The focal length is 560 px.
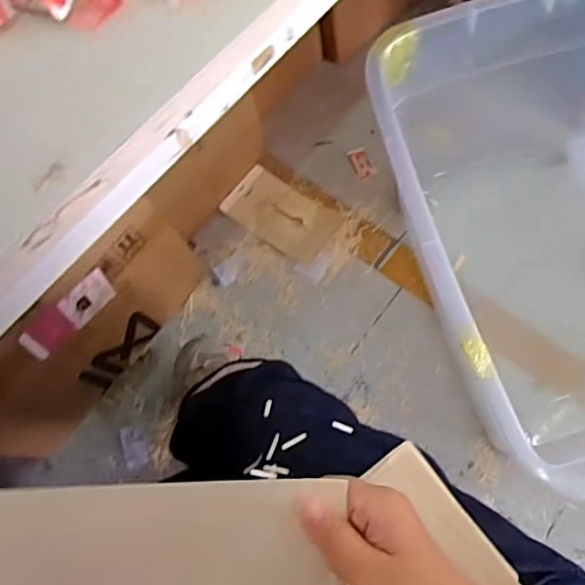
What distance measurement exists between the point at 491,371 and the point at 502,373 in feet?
1.409

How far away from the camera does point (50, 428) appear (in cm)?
101.4

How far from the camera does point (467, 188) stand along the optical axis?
3.632ft

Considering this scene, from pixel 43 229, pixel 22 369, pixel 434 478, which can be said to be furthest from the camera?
pixel 22 369

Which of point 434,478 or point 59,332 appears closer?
point 434,478

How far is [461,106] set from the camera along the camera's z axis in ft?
3.387

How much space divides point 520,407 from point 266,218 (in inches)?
24.24

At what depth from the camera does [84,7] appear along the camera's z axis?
426mm

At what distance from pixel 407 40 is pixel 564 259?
59.9 cm

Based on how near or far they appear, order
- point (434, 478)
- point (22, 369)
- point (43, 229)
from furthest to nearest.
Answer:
point (22, 369), point (434, 478), point (43, 229)

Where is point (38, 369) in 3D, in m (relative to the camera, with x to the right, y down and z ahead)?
(-0.352, 0.107, 0.894)

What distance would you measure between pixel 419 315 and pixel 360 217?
0.241 meters

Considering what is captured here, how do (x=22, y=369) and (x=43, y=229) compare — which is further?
(x=22, y=369)

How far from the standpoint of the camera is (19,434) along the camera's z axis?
3.168ft

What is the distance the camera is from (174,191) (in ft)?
3.105

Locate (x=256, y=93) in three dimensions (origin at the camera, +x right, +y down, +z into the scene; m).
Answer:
(-0.056, -0.387, 1.093)

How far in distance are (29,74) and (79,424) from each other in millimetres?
757

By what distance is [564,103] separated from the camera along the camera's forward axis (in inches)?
39.29

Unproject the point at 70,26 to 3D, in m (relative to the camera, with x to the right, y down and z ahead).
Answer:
(-0.152, -0.192, 0.425)

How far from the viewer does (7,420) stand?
0.923m

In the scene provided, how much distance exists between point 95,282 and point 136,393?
0.293 meters

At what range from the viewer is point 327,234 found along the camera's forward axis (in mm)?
1124
